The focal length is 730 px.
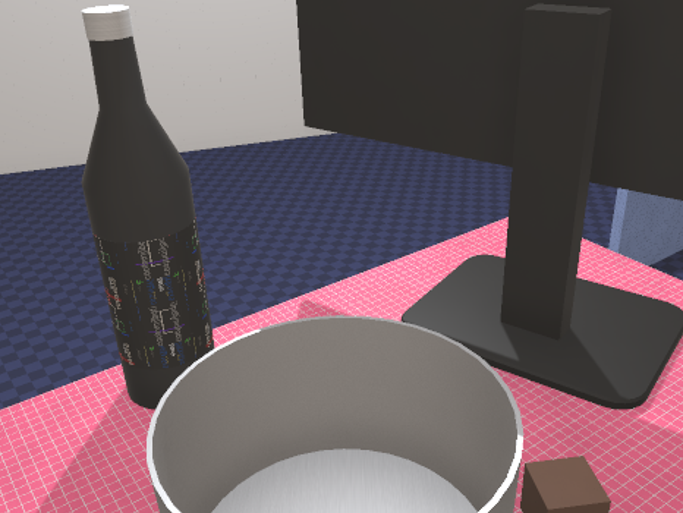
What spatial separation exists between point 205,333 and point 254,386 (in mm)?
111

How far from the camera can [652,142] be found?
0.544m

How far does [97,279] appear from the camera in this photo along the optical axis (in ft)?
7.764

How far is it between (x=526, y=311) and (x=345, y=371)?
0.213m

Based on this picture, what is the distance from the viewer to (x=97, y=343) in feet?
6.683

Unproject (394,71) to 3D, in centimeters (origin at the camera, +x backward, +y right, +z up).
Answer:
(-65.1, 4.7, 16.4)

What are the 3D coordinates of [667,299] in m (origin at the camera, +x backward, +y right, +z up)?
(-0.701, 0.312, -0.041)

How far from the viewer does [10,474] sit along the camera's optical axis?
526mm

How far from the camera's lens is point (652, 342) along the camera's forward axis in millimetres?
624

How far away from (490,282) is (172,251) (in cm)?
33.4

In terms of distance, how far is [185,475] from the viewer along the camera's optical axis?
444 millimetres

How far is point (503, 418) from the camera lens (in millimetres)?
416

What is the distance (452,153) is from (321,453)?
287 millimetres

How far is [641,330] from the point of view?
0.640 metres

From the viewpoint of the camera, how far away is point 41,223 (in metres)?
2.769

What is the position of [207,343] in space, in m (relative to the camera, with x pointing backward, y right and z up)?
(-0.585, -0.107, -0.070)
